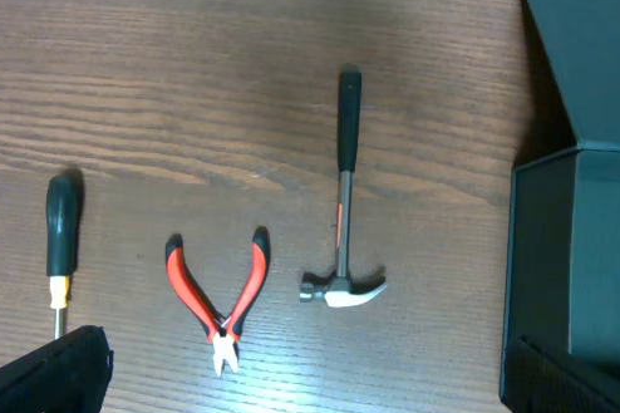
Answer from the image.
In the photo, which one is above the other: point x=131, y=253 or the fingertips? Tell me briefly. Point x=131, y=253 appears above the fingertips in the photo.
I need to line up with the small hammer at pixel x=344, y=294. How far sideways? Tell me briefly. Around 1.1 inches right.
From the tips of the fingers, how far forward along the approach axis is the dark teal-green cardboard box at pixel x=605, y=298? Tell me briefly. 7.1 inches.
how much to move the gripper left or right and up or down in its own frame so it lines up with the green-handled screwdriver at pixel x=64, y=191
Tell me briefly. It's 7.2 inches left and 2.0 inches down.
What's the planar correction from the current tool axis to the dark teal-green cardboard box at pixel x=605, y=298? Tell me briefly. Move 9.1 inches right and 5.0 inches down.
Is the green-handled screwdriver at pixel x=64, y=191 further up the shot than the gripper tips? Yes.
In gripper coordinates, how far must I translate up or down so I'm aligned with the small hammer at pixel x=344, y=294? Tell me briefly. It's 4.7 inches down.
